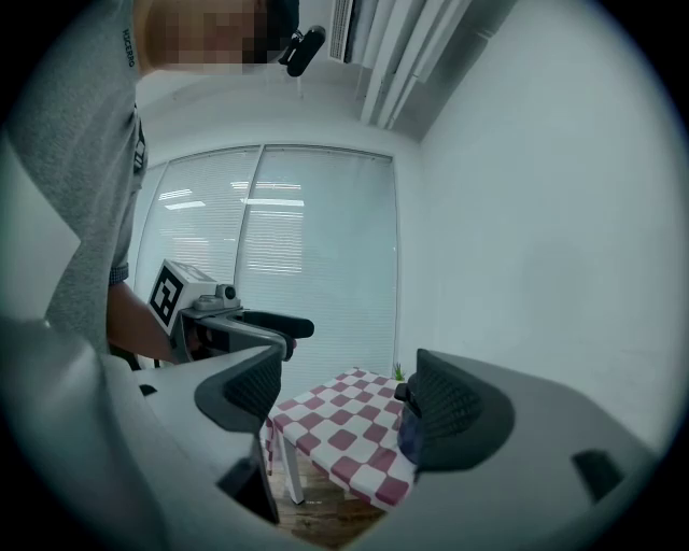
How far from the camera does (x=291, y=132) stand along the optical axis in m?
1.044

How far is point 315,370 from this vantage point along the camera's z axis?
3.055ft

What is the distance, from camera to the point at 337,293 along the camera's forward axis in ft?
3.269

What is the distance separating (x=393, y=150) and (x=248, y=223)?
1.260 meters

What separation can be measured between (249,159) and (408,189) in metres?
1.244

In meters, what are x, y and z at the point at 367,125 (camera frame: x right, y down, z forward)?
(0.184, -1.291, 1.141)

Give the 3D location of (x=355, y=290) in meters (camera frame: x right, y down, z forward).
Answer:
(0.057, 0.108, 1.012)

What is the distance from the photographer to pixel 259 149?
0.998 m

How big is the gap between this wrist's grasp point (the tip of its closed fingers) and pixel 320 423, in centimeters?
57.9

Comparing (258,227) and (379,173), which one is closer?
(258,227)

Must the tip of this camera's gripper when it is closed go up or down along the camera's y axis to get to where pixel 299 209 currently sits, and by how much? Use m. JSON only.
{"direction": "up", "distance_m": 0.472}

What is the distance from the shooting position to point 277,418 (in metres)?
0.434

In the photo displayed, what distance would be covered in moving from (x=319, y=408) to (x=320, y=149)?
1.587 meters

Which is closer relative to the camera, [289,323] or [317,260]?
[289,323]

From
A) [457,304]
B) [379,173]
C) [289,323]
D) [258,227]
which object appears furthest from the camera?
[379,173]

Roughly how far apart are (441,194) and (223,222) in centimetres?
151.4

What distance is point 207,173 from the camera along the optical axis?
3.124ft

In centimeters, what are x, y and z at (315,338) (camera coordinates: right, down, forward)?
(-18.8, 40.3, 95.3)

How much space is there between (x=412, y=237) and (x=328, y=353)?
0.947 meters

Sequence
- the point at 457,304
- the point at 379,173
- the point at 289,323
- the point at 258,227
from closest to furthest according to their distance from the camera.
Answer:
1. the point at 289,323
2. the point at 457,304
3. the point at 258,227
4. the point at 379,173

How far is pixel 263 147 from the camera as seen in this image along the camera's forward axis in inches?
39.44

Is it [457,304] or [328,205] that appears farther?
[328,205]

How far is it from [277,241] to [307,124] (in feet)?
3.452

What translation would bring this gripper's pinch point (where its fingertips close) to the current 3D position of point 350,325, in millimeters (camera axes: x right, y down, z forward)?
(31, 275, 880)

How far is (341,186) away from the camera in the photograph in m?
1.073

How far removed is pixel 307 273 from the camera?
985 millimetres

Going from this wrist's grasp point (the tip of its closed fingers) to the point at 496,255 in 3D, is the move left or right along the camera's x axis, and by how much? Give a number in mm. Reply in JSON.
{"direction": "right", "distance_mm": 700}
